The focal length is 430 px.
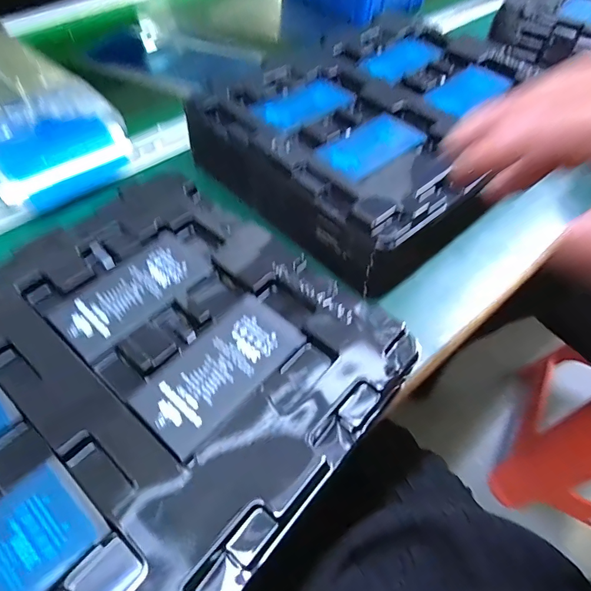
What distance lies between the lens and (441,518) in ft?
1.277

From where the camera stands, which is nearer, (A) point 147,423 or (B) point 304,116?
(A) point 147,423

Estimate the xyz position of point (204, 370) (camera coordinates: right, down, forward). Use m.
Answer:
(-0.047, 0.039, 0.219)

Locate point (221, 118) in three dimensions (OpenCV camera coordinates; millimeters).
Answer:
(-59, -139, 335)

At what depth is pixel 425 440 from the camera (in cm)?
103.8

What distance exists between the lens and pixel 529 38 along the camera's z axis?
1.471 ft

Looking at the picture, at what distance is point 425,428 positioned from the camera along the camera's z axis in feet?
3.404

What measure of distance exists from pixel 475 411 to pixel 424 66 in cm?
79.7

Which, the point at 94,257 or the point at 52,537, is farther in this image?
the point at 94,257

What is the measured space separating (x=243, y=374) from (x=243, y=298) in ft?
0.156

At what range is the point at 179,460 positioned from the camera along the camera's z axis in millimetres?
192

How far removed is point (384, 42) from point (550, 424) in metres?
0.778

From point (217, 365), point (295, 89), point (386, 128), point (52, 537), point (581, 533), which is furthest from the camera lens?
point (581, 533)

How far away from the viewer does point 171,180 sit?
11.35 inches

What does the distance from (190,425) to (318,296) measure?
9.6 cm

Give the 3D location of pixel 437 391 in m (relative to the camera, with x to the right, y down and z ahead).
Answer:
(0.338, 0.229, 1.013)

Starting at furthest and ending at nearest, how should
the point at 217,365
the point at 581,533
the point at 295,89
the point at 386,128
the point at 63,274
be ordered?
the point at 581,533 > the point at 295,89 > the point at 386,128 > the point at 63,274 > the point at 217,365

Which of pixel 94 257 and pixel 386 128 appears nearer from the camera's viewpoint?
pixel 94 257

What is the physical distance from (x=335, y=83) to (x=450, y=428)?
870mm

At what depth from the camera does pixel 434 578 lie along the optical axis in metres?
0.355

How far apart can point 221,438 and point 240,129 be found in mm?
229

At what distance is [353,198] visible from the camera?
0.277 m

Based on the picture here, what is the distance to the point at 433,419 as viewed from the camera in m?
1.024
